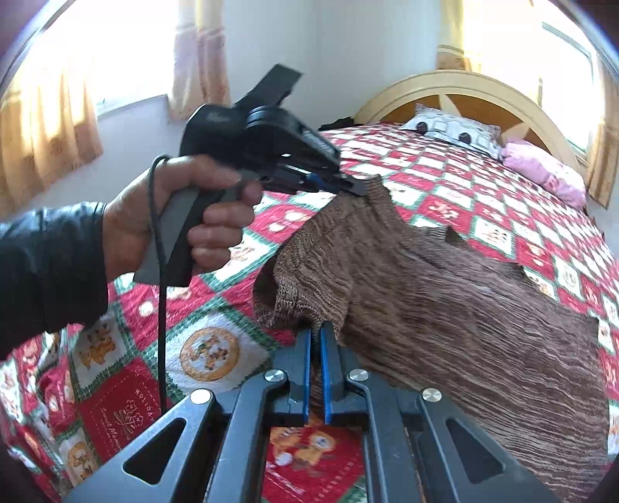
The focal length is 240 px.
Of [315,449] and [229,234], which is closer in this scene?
[315,449]

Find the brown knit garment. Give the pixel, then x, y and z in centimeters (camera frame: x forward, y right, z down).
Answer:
(444, 293), at (18.6, 11.4, 2.4)

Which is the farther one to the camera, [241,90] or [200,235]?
[241,90]

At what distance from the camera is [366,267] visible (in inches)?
8.23

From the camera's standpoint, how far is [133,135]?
889mm

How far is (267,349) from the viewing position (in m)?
0.169

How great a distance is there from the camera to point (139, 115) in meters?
0.850

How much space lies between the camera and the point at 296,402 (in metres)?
0.067

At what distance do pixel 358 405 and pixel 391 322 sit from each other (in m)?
0.114

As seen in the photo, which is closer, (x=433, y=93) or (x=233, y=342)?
(x=233, y=342)

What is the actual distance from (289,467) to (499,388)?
15.3 centimetres

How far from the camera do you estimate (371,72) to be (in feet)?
4.404

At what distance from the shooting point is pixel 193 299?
207mm

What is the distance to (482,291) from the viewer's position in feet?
0.604

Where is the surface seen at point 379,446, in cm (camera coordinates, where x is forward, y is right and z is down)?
(4.5, 1.6, 4.4)

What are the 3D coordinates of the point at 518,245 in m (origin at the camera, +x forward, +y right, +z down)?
(0.298, 0.353, -0.035)

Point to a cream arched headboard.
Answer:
(464, 83)

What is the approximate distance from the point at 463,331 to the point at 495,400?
0.211 feet

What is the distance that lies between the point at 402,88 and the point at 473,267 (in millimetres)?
1724
